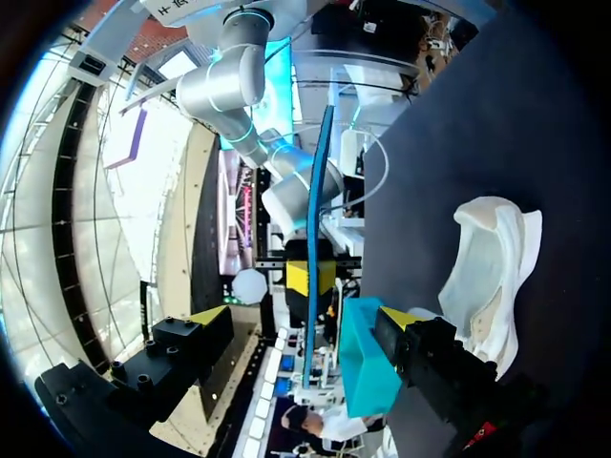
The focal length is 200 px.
Pixel (273,312) lies at roughly 21.9 ft from the camera.
The picture puts pixel (198,203) at a depth of 16.5 ft.
Measured from the camera, pixel (153,232) is 13.9 ft away.
Comparing how far pixel (236,232) and pixel (340,62) are from the camera, the farther is pixel (236,232).
Pixel (198,203) and pixel (153,232) are 5.0 ft apart.
Depth-wise, of pixel (406,329) and pixel (207,186), the nearer is pixel (406,329).
